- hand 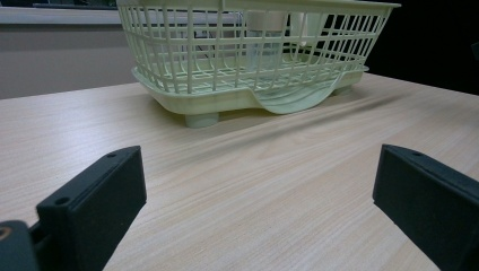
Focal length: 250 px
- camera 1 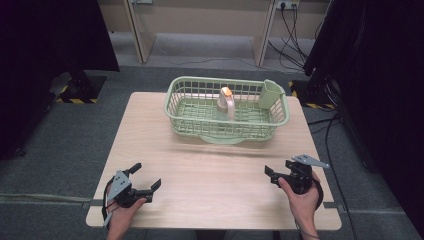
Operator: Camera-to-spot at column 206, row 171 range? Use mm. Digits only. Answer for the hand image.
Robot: 230
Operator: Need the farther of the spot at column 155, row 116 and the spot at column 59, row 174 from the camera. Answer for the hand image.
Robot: spot at column 155, row 116
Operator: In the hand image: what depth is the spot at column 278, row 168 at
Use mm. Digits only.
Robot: 238
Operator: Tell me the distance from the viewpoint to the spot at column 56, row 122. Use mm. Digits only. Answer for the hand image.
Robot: 308
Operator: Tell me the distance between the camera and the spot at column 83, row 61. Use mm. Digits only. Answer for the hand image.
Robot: 1302
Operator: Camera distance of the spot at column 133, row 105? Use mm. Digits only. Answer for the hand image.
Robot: 372
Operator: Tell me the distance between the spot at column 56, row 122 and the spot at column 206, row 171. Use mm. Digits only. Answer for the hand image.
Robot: 222
